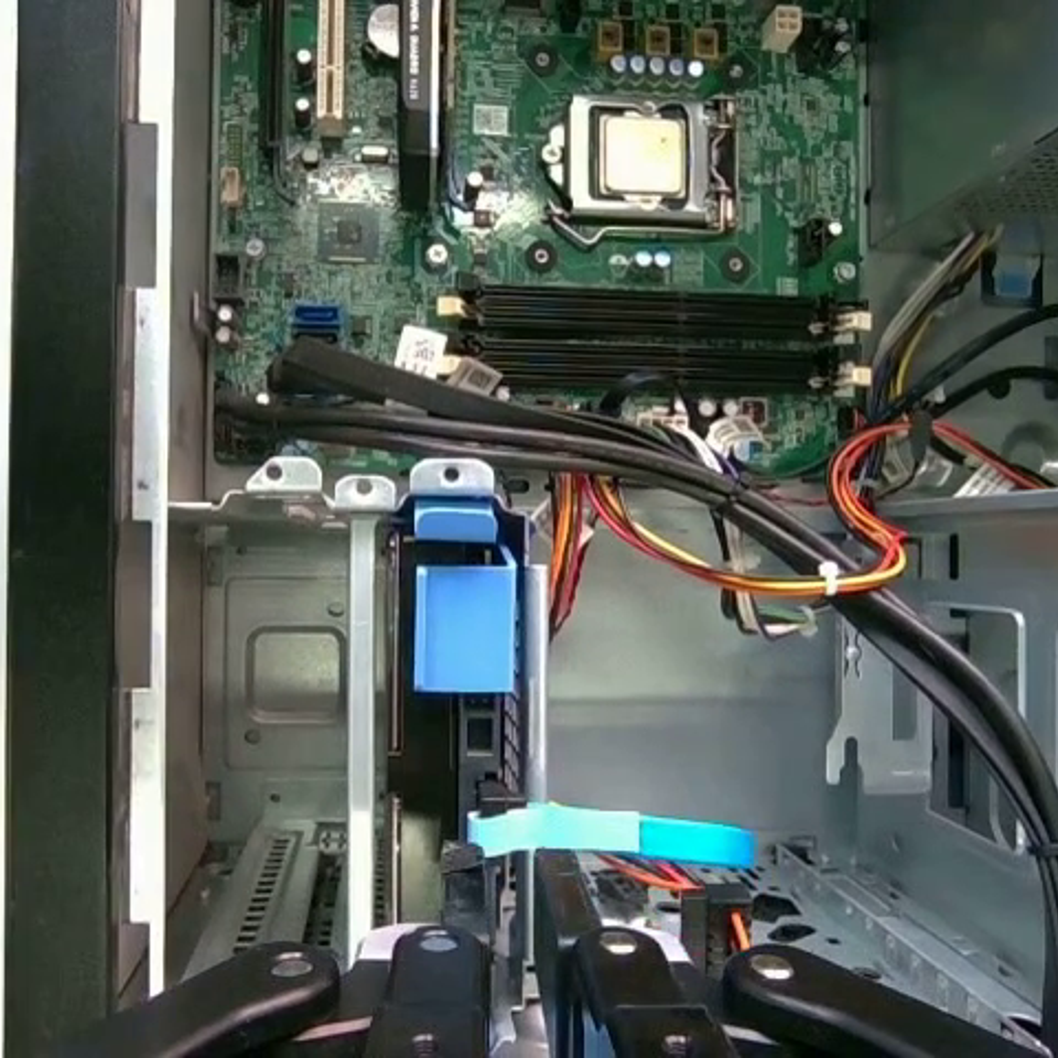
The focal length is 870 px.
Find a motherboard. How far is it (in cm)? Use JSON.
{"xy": [530, 199], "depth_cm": 32.6}
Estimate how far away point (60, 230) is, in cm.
15.8
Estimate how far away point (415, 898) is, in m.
0.184
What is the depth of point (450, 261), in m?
0.323
